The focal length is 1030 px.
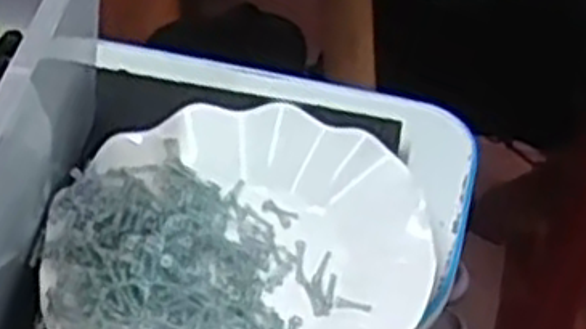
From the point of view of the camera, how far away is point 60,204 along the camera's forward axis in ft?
1.652

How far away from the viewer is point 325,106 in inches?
23.25

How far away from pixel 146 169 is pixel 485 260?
34.05 inches

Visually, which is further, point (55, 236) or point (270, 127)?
point (270, 127)

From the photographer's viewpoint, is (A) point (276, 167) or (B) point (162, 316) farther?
(A) point (276, 167)

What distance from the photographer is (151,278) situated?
1.574 feet

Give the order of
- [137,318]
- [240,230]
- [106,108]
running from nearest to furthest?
[137,318]
[240,230]
[106,108]

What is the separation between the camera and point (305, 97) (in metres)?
0.607

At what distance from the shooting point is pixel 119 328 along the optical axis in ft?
1.530

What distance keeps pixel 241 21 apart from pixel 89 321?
1019 mm

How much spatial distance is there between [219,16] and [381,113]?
88.2cm

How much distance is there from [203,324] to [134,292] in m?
0.035

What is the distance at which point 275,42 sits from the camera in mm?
1475

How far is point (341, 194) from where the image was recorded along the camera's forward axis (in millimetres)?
533

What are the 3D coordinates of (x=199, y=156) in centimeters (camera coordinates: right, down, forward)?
(-4.9, -0.4, 54.4)

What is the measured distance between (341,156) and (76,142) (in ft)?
0.467

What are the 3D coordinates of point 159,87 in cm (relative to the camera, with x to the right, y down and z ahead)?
(-7.8, -4.5, 60.8)

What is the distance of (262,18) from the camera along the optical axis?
143.8 cm

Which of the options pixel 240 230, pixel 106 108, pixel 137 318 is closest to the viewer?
pixel 137 318

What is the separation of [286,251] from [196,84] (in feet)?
0.492

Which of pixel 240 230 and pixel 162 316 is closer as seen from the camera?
pixel 162 316

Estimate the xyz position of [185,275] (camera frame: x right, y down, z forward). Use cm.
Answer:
(-5.1, 5.2, 48.6)

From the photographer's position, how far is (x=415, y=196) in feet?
1.734
